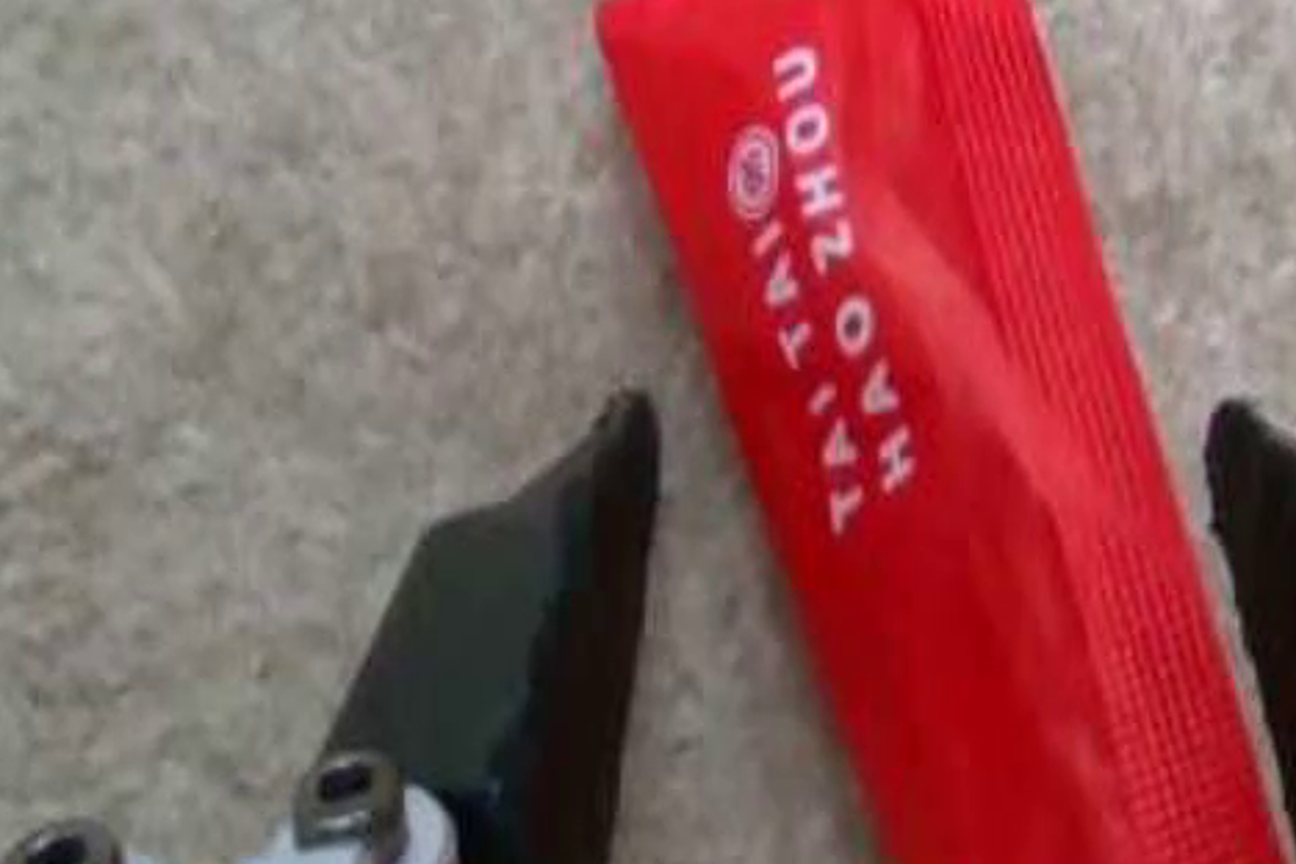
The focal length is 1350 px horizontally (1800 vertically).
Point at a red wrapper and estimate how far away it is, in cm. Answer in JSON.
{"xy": [1003, 635], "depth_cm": 13.6}
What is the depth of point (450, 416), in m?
0.15
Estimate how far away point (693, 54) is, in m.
0.14
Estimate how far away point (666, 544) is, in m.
0.15
